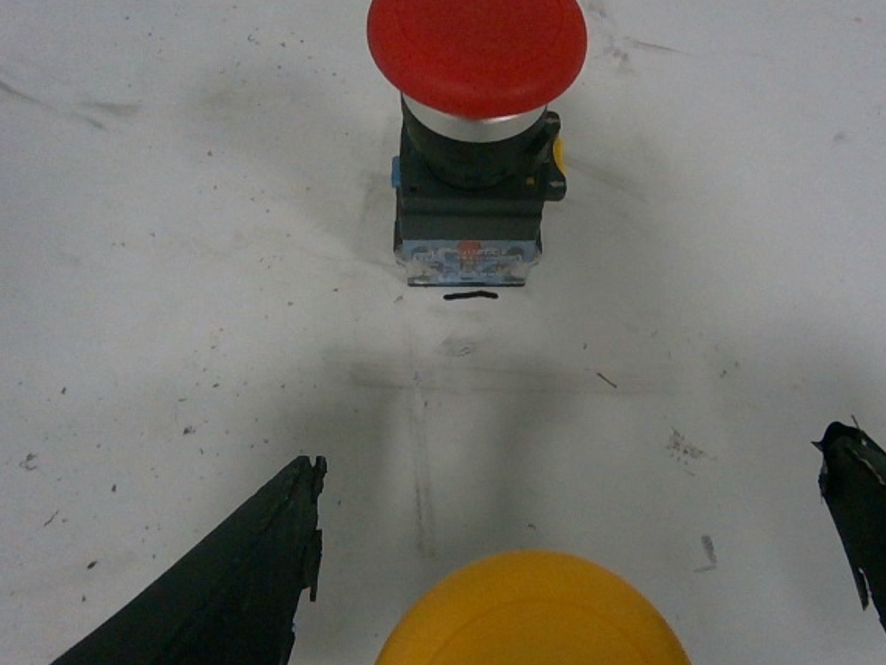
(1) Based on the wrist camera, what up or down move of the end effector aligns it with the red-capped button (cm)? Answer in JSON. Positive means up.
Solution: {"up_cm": 6.0}
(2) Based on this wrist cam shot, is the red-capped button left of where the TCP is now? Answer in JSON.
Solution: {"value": true}
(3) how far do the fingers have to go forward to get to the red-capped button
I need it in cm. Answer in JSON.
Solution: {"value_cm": 4.1}
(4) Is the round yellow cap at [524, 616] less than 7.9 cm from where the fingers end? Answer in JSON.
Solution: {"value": true}
